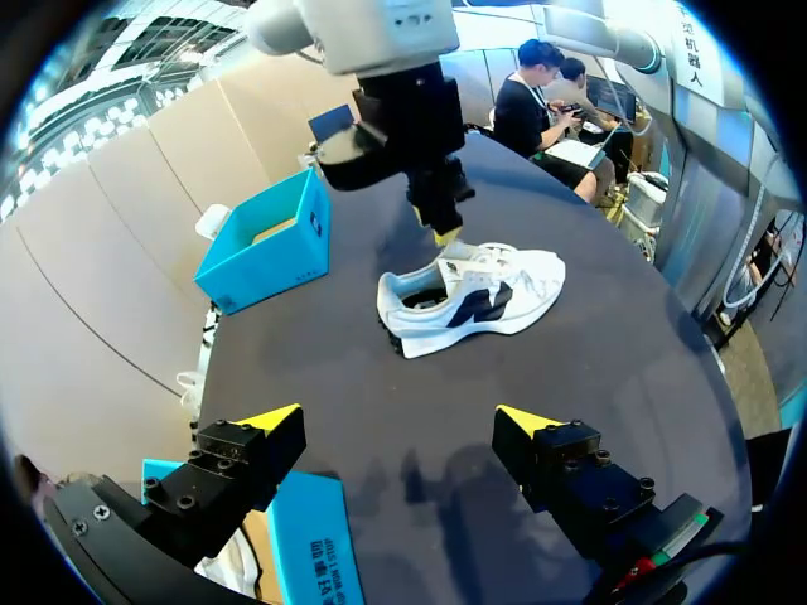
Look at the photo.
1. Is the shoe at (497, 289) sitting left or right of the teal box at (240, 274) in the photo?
right
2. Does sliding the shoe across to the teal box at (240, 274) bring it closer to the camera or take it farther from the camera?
farther
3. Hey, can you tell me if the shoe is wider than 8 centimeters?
yes
